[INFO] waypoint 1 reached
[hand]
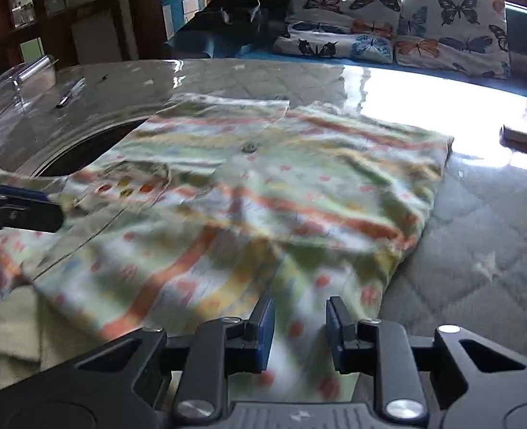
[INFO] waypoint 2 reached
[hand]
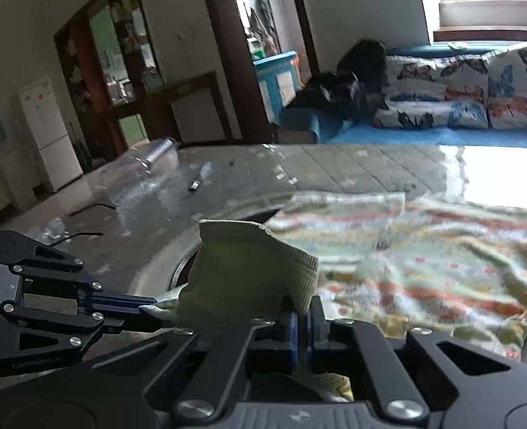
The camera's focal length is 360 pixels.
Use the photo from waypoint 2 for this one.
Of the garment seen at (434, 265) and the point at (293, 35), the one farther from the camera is the point at (293, 35).
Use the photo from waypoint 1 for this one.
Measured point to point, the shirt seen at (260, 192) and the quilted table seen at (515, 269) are 19 cm apart.
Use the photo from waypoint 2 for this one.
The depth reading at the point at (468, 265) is 28 cm.
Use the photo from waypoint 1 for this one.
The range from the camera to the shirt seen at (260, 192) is 27 cm.
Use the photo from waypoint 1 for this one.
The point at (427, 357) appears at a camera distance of 8 cm.
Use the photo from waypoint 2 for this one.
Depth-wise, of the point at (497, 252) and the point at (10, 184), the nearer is the point at (497, 252).
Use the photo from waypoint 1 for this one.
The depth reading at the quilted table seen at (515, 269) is 19 cm.
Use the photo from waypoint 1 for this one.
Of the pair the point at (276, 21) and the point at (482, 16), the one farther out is the point at (276, 21).
